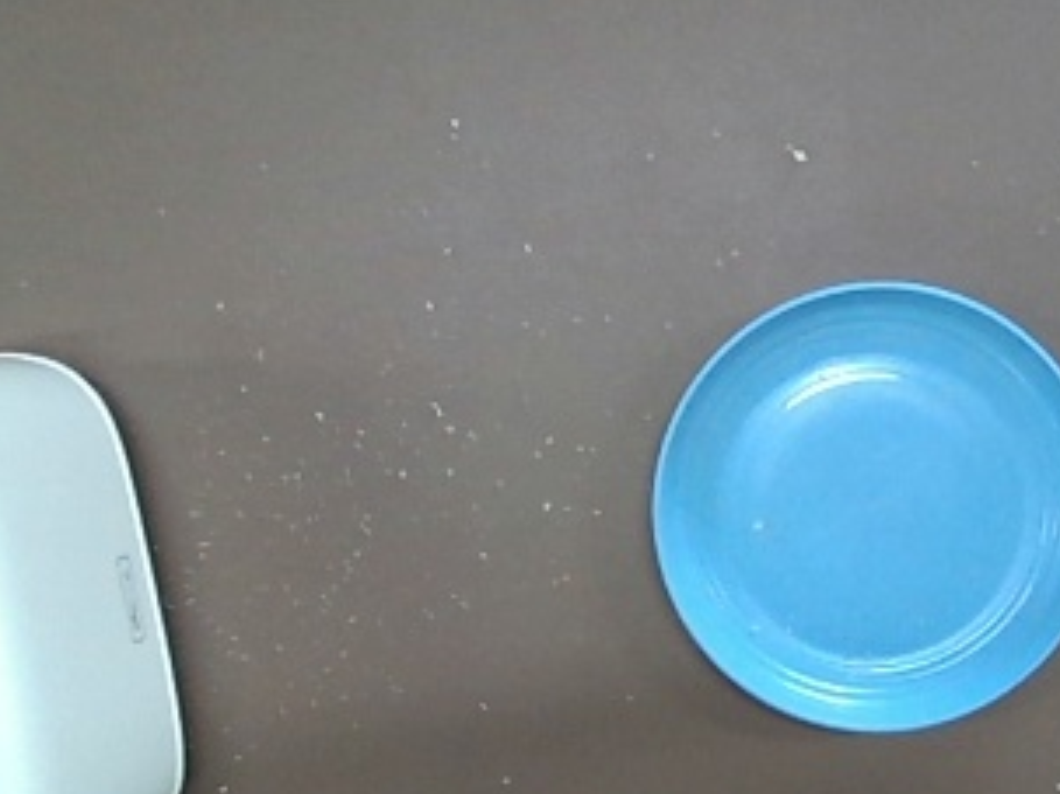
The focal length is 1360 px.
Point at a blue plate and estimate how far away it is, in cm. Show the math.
Location: (879, 501)
Edge pixels: (879, 285), (879, 729)
Size in pixels = 729 - 285 = 444 px
Physical size ≈ 19.6 cm
Distance from the camera = focal length × physical size / size in pixels = 1360 × 19.6 / 444 = 60.0 cm
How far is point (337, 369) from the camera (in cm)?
61.6
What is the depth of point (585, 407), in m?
0.61
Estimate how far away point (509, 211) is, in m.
0.61
